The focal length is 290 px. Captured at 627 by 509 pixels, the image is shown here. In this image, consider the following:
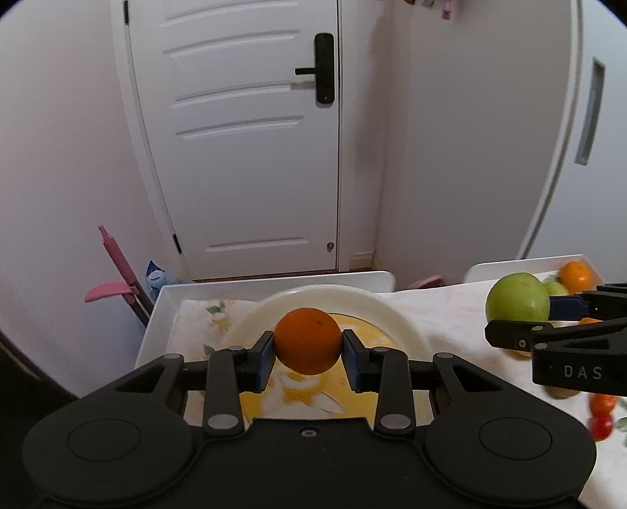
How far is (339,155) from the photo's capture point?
1081 mm

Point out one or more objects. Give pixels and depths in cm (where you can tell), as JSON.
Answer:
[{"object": "white cabinet", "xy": [588, 137]}, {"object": "cream plate", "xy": [396, 317], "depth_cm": 28.3}, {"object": "apple", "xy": [517, 300], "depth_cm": 15.3}, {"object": "floral cloth", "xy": [431, 309], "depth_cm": 32.2}, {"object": "white door", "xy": [251, 149], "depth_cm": 103.4}]

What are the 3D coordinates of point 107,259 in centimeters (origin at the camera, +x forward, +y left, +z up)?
(79.7, 66.7, 3.7)

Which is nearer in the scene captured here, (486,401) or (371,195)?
(486,401)

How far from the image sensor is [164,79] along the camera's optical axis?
797 millimetres

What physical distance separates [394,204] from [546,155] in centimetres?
77.0

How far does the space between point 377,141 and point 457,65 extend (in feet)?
1.914

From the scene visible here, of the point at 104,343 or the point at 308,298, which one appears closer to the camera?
the point at 308,298

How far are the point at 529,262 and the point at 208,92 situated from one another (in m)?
1.066

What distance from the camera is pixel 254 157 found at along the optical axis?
1.057 meters

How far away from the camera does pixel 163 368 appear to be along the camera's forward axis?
0.086 m

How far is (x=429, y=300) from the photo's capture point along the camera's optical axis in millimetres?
332

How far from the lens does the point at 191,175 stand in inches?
42.24

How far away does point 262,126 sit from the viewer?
980 millimetres

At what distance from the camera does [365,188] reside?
3.916ft

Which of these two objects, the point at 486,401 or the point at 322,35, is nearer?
the point at 486,401

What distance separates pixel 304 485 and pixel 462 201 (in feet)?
2.263

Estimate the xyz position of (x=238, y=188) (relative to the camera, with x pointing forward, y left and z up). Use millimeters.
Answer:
(1140, 295, 338)
